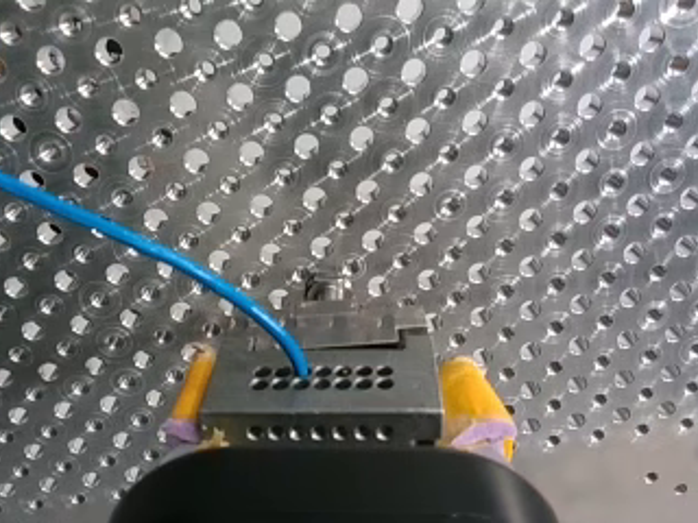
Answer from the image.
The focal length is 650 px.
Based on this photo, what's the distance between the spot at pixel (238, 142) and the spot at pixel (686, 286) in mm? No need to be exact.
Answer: ~183 mm
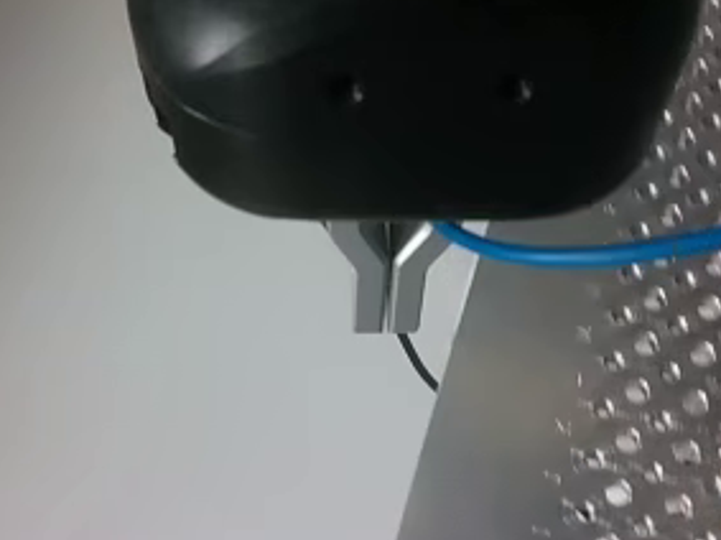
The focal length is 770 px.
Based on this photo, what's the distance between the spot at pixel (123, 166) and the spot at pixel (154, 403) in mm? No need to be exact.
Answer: ~458 mm
